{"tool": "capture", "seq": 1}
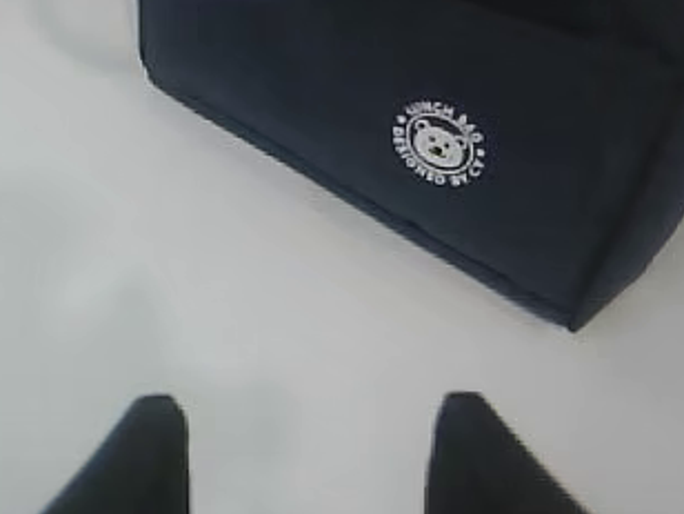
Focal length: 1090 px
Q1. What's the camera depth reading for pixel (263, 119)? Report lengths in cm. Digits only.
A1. 42.0

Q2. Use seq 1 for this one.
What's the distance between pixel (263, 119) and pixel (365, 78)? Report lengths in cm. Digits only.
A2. 7.1

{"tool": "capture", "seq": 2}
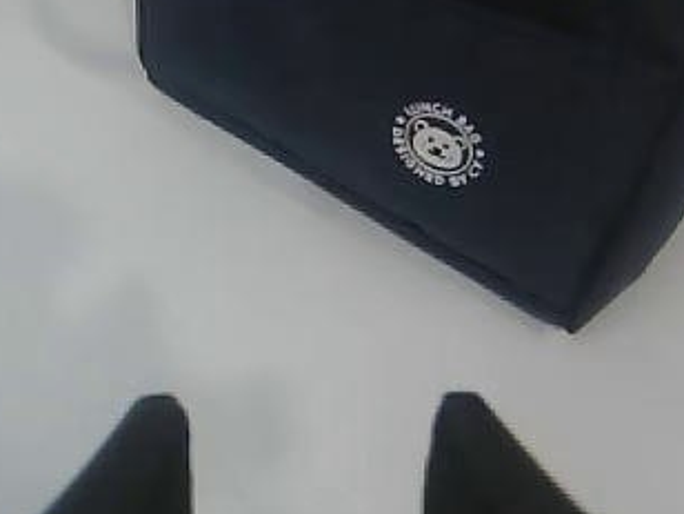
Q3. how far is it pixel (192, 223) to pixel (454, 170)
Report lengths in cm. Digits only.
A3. 11.0

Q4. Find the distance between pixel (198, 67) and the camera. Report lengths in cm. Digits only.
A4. 42.5

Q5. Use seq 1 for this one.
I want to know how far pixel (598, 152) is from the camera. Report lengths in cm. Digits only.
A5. 33.2

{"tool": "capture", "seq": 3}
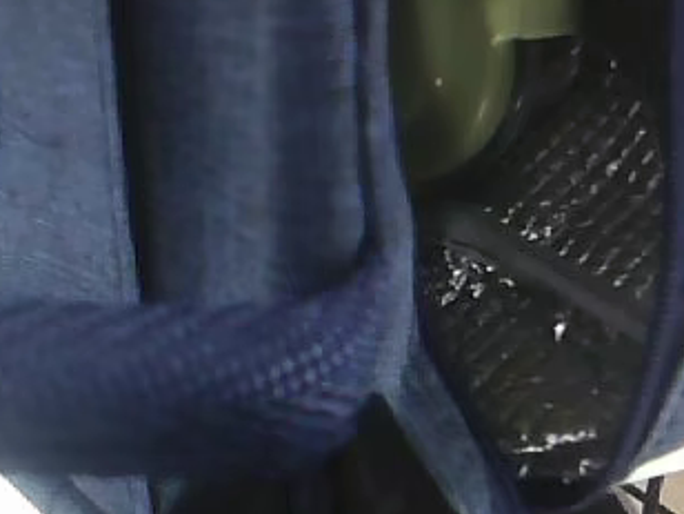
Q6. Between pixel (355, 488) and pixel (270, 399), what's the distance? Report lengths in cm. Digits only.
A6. 1.1

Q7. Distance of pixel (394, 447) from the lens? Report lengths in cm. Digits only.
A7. 10.5

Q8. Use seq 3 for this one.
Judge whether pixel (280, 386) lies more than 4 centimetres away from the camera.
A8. Yes

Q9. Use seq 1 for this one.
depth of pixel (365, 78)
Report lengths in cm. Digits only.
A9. 36.0

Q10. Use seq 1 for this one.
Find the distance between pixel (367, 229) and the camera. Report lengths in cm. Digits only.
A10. 41.9

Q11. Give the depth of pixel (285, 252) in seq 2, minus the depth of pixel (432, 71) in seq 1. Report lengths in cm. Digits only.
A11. 7.2

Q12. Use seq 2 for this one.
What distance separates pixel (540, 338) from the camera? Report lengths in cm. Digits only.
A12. 39.6

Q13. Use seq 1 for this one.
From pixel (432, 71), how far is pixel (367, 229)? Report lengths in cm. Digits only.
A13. 9.4

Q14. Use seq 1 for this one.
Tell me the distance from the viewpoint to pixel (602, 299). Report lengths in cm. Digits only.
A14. 37.6

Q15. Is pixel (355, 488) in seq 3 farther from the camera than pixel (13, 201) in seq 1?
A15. No

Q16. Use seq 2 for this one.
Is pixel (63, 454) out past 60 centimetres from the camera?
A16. No

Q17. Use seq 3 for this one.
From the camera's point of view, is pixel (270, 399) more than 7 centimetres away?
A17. Yes

